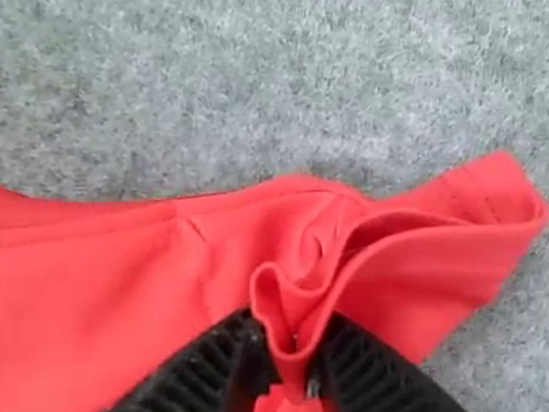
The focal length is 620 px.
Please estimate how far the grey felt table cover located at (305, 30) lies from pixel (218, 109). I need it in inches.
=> 1.3
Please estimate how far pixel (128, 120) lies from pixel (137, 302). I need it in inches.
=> 2.0
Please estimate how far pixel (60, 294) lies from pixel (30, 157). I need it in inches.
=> 1.6
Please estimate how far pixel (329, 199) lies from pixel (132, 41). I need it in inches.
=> 2.8
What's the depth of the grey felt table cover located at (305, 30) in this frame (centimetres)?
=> 17.7
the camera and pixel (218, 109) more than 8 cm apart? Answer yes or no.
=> yes
